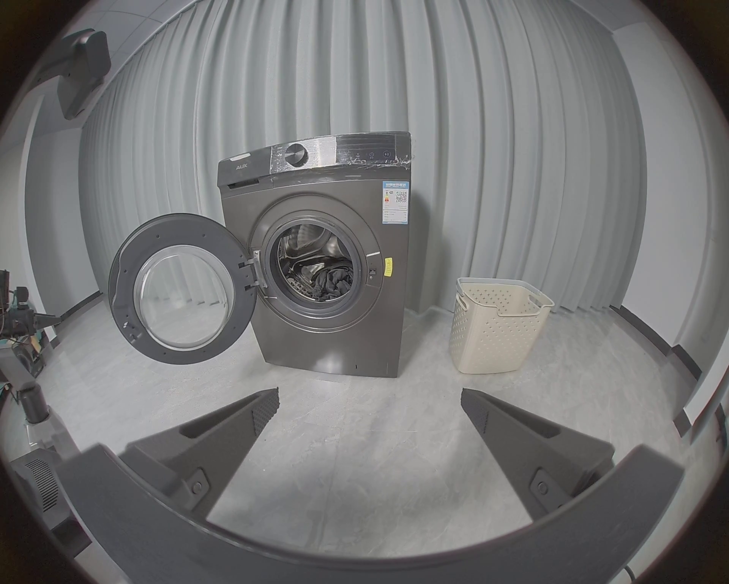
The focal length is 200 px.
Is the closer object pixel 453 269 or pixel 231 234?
pixel 231 234

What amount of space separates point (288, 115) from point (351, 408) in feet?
4.62

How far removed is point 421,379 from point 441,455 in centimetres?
31.8

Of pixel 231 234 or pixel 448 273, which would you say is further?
pixel 448 273

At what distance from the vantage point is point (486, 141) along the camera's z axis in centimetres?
76.1

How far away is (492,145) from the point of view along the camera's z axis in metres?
0.76

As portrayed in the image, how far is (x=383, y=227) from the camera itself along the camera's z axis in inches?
19.93

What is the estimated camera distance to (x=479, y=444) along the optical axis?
476 millimetres

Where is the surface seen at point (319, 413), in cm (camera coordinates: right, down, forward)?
(-16.2, 43.2, 62.4)

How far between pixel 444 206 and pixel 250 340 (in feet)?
4.26

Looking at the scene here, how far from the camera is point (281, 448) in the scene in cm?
49.1

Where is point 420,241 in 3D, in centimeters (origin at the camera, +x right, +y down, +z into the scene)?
(30.0, -27.3, 102.6)

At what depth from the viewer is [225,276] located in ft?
1.69

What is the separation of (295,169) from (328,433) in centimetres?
79.3

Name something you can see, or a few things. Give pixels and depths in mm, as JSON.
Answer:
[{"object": "drum", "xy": [319, 278], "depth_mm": 742}]

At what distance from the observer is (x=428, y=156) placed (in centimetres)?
83.1

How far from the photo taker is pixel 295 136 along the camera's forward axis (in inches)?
33.90
